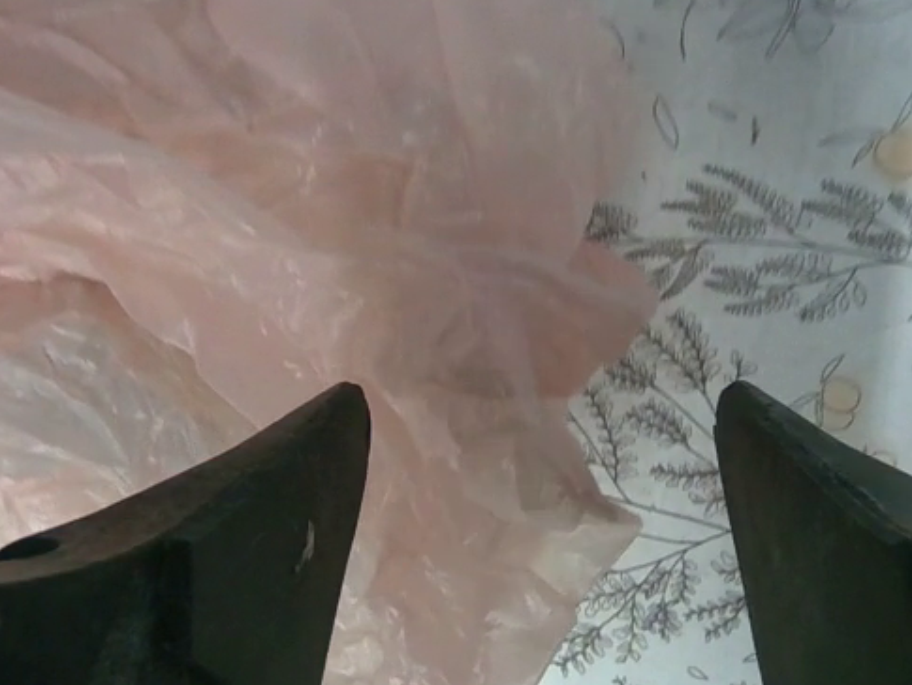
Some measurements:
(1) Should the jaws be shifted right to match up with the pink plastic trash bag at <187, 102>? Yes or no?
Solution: No.
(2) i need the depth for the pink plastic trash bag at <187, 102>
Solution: 198mm.
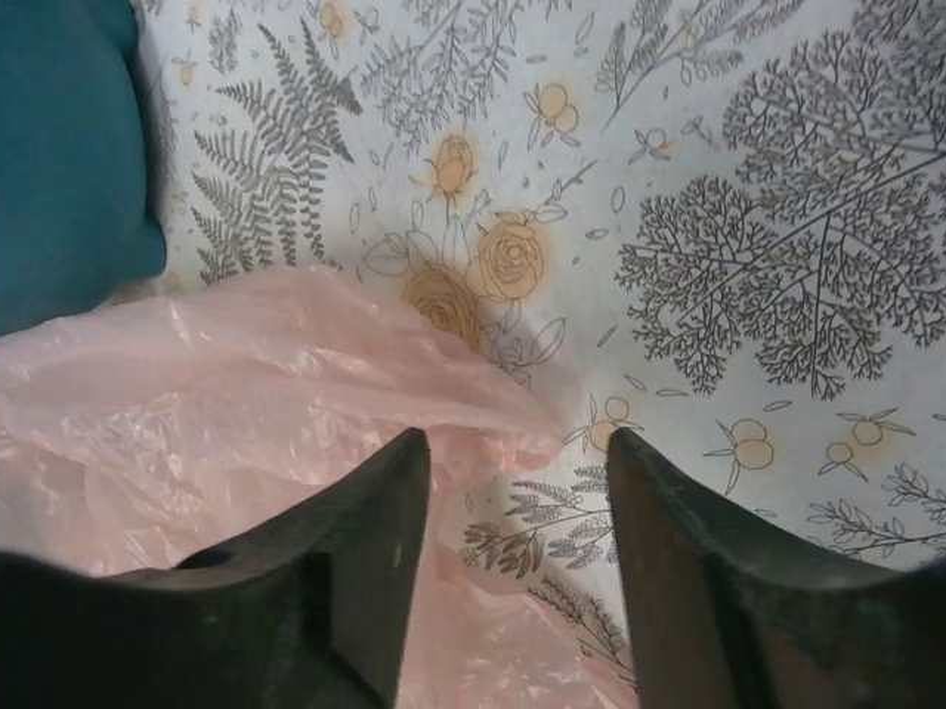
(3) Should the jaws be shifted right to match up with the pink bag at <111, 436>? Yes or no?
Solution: No.
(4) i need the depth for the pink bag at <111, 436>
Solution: 249mm.
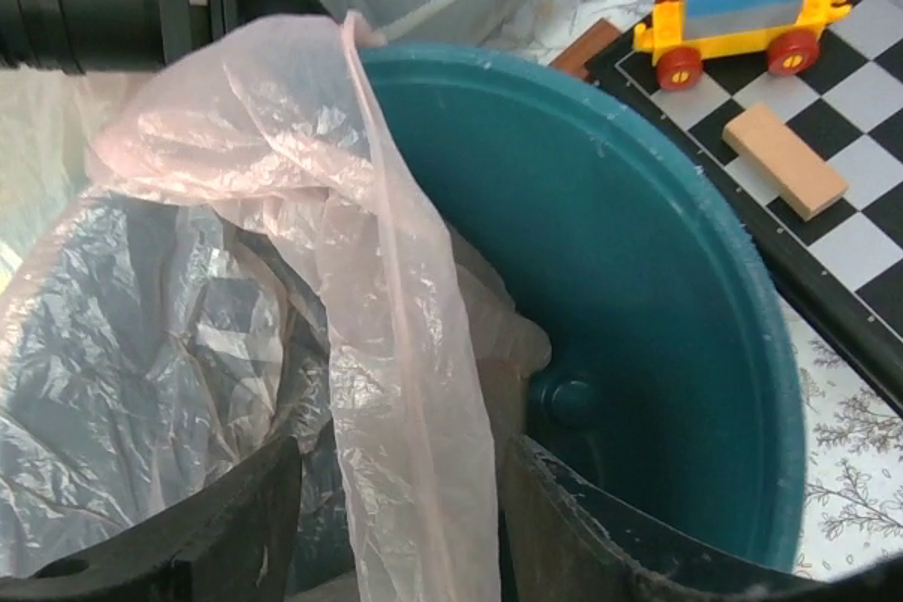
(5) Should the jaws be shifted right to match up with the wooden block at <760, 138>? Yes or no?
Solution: Yes.
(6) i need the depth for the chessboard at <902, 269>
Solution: 359mm.
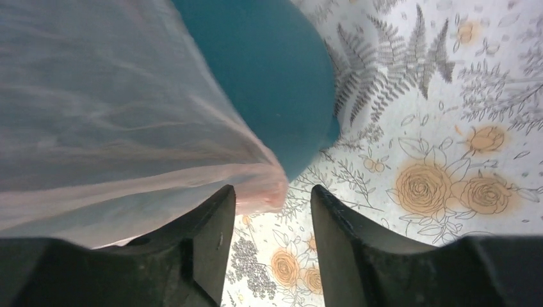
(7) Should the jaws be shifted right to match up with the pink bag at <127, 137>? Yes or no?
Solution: No.
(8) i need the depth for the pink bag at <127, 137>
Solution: 98mm.
